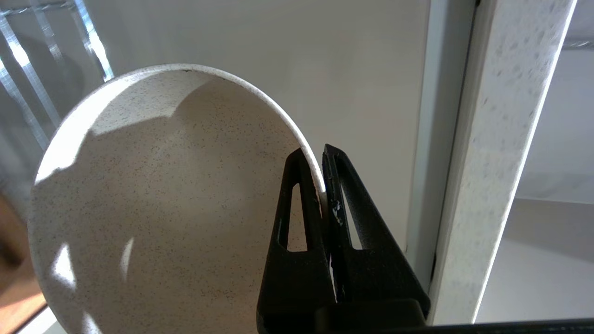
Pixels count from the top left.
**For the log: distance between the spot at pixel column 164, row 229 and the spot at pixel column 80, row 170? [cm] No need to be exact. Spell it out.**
six centimetres

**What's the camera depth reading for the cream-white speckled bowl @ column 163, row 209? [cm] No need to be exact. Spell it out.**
nineteen centimetres

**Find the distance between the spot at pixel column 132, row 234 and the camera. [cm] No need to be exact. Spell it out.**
eighteen centimetres

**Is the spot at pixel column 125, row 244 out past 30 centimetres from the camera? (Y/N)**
N

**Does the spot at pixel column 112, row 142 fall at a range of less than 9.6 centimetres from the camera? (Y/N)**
N

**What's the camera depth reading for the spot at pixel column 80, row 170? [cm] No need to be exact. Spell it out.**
sixteen centimetres

